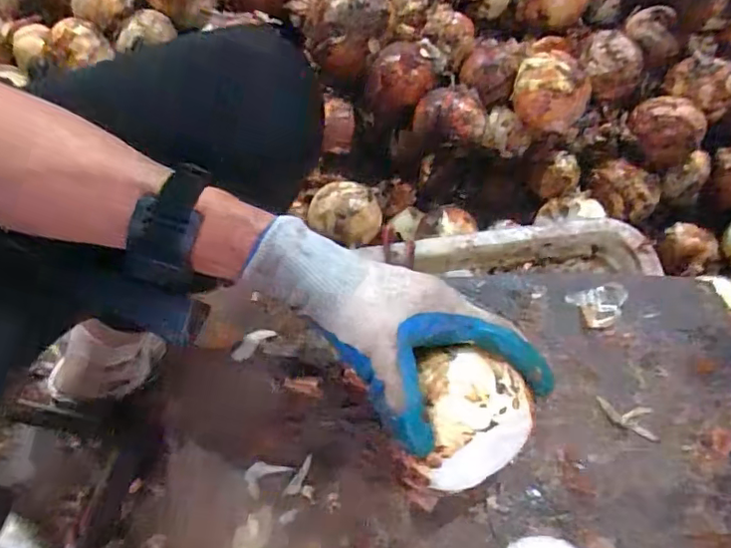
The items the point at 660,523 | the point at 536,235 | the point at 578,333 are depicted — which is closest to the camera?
the point at 660,523

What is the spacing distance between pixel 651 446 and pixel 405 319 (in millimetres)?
218

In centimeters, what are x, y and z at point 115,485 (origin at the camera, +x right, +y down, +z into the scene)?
(-28.3, 23.9, 64.2)

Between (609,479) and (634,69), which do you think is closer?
(609,479)

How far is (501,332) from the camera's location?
13.29 inches

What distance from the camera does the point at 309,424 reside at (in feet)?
1.29

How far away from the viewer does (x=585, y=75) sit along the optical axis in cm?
65.9

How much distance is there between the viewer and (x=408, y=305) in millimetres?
325

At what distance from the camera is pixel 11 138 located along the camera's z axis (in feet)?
0.96

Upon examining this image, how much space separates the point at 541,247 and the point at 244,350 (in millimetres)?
266

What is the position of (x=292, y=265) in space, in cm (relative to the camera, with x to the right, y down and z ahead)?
(-4.1, -0.5, 32.0)

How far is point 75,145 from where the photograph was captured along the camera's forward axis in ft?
1.03

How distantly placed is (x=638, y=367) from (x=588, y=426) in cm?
6.1

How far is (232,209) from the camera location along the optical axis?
32.5 centimetres

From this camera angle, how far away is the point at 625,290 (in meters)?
0.44

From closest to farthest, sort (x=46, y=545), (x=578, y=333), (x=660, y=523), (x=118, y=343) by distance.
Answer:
(x=660, y=523)
(x=578, y=333)
(x=118, y=343)
(x=46, y=545)

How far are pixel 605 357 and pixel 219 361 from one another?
0.28 m

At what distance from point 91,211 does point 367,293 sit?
0.16 meters

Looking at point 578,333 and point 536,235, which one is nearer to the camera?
point 578,333

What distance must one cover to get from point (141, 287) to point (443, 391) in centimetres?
20.1

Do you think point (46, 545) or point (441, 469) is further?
point (46, 545)

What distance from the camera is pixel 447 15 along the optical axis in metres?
0.72

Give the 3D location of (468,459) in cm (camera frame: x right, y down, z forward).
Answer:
(6.0, 10.8, 32.9)
